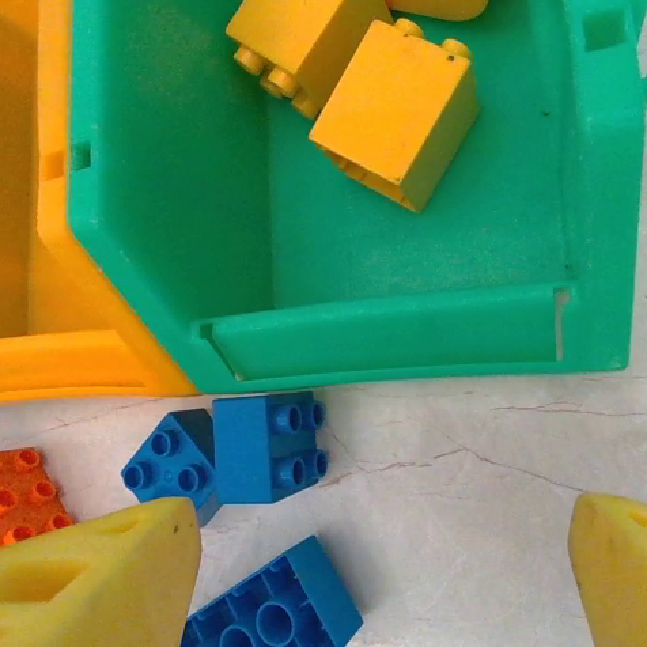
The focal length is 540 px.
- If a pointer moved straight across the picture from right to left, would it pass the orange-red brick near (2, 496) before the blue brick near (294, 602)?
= no
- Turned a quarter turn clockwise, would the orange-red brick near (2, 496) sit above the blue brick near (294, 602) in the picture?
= yes
